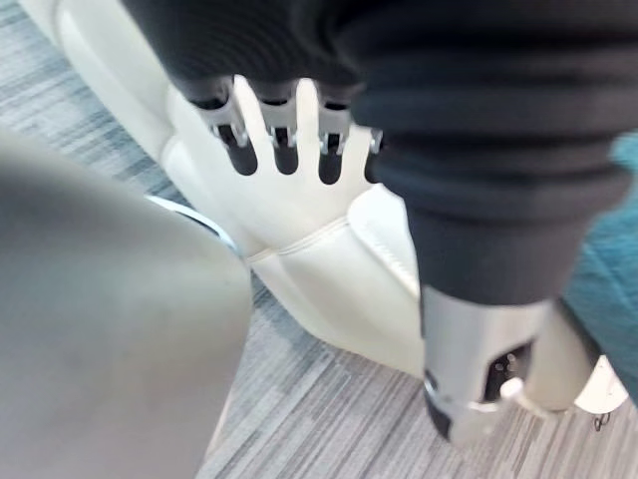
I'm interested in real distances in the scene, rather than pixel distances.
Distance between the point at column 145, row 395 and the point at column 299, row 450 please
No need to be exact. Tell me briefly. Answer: 605 millimetres or so.
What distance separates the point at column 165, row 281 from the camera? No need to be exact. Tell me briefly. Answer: 118 millimetres from the camera.
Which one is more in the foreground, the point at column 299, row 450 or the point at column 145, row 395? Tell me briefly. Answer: The point at column 145, row 395.
